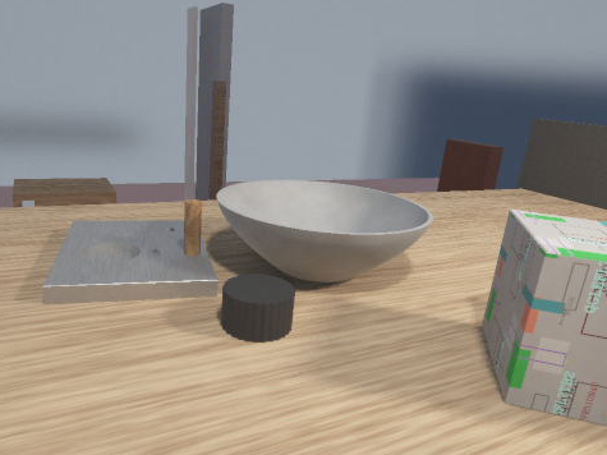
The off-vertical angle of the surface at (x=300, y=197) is 35 deg.
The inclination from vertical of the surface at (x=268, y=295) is 90 deg.
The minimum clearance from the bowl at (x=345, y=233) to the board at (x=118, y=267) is 0.5 inches.
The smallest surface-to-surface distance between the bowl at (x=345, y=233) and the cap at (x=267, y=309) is 1.0 inches.
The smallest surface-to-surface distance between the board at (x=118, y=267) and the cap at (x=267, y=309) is 1.0 inches.
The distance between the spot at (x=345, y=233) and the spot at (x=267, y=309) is 3.2 inches.
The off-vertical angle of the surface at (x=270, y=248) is 42 deg.
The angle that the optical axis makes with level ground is 16 deg.
